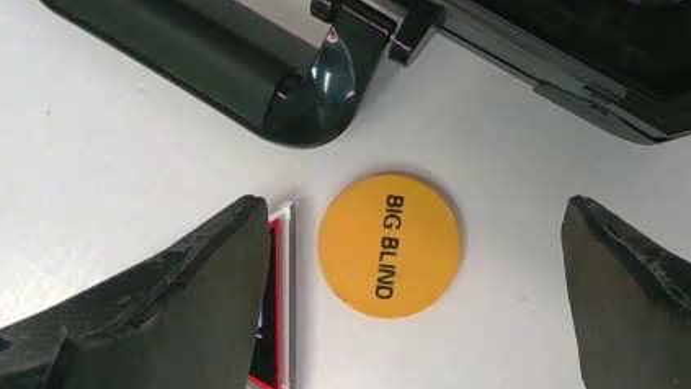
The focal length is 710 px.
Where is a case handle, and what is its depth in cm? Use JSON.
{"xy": [294, 105], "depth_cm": 22.4}
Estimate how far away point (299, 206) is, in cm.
24.2
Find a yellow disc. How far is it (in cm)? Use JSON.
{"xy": [391, 234], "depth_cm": 23.6}
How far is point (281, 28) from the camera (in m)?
0.248
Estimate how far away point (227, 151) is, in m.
0.245
